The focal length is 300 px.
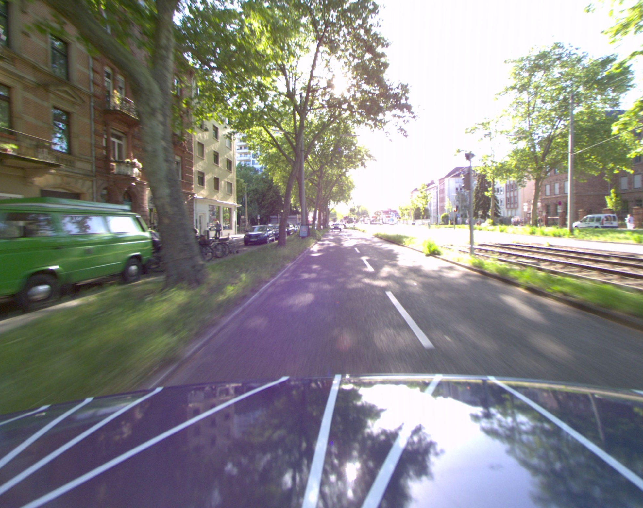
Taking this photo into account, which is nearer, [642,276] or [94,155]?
[642,276]

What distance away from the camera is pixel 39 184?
1397 centimetres

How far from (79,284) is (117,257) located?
3.71 ft

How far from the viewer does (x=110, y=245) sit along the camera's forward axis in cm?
722

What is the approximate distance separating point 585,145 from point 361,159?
885 inches

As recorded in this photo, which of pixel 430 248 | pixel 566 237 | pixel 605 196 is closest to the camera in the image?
pixel 430 248

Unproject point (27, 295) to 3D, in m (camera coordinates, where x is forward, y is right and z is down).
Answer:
(5.41, -4.92, 0.67)

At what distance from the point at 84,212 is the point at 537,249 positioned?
61.0 ft

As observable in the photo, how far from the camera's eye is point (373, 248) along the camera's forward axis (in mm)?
18370

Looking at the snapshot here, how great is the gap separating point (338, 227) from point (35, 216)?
51843mm

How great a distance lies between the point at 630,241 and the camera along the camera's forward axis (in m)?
18.3

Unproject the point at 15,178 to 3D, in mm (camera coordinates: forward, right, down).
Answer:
(12850, -12602, -3177)

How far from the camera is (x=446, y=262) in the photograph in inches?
415

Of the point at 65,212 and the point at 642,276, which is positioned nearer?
the point at 65,212

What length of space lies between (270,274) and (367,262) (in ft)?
15.3

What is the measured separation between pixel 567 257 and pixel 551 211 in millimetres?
52189

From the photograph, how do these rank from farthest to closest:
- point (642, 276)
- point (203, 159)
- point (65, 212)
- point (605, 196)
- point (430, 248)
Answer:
1. point (605, 196)
2. point (203, 159)
3. point (430, 248)
4. point (642, 276)
5. point (65, 212)

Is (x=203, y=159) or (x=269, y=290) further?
(x=203, y=159)

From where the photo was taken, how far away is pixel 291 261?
40.8 ft

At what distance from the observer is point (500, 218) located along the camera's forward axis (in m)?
71.6

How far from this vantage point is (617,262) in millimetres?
10519

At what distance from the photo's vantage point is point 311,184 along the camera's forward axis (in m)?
42.0

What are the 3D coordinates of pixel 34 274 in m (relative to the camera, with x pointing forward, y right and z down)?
(5.49, -4.90, 0.32)
